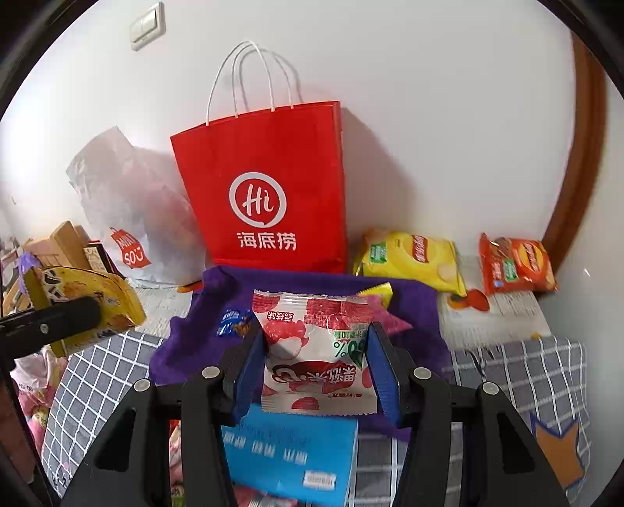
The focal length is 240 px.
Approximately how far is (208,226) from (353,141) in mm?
260

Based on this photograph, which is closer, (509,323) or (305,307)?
(305,307)

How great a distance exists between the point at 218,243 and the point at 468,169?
1.431 ft

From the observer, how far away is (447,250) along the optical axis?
0.375m

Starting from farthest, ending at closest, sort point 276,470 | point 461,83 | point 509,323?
1. point 509,323
2. point 461,83
3. point 276,470

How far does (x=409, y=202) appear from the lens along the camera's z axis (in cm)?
38.4

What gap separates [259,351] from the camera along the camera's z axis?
0.332ft

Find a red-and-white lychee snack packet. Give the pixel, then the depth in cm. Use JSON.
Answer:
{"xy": [312, 351], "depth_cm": 10.7}

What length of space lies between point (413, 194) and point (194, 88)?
415 millimetres

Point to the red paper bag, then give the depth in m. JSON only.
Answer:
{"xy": [268, 187], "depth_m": 0.293}

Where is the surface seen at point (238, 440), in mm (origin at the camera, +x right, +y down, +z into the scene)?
(-71, 157, 166)

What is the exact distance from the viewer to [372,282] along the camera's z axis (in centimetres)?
34.8

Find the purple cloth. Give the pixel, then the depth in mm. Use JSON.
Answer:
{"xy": [295, 284], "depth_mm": 376}

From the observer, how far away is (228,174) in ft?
0.943

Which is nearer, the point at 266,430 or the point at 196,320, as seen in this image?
the point at 266,430

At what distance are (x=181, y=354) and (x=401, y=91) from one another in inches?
18.87

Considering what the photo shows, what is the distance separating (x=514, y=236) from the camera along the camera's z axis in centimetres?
37.6

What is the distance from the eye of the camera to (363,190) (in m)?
0.385

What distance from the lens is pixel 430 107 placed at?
0.890 ft

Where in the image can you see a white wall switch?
(148,25)

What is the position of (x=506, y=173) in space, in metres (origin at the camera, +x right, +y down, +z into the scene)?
(0.333, -0.162, 0.303)
